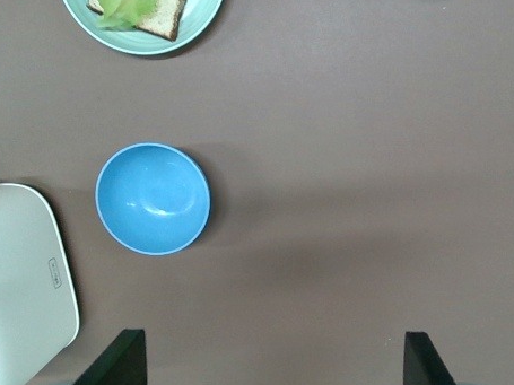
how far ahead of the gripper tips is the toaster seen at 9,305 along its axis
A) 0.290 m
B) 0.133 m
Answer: A
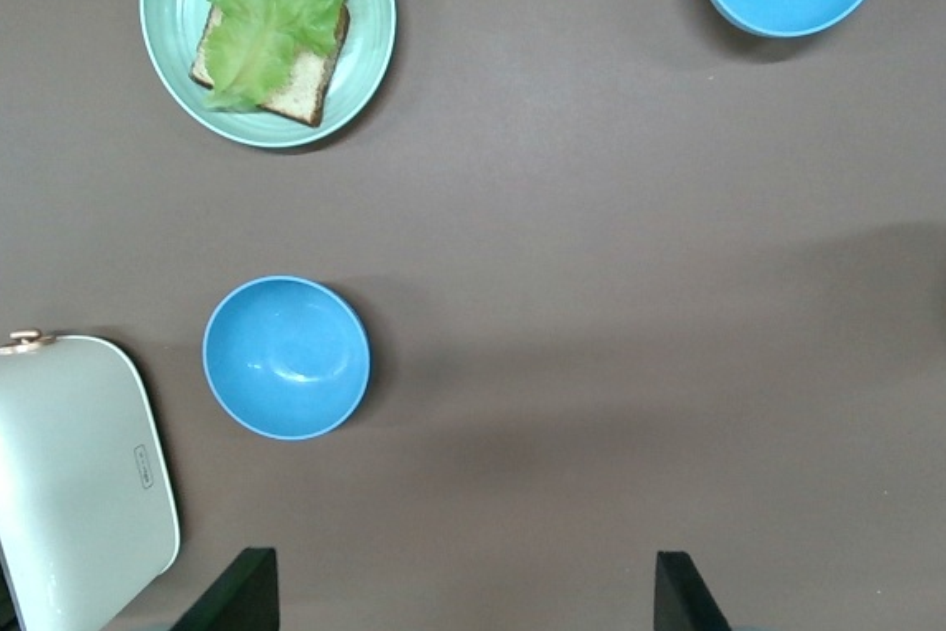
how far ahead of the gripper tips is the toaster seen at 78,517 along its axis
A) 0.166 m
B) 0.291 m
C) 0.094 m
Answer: B
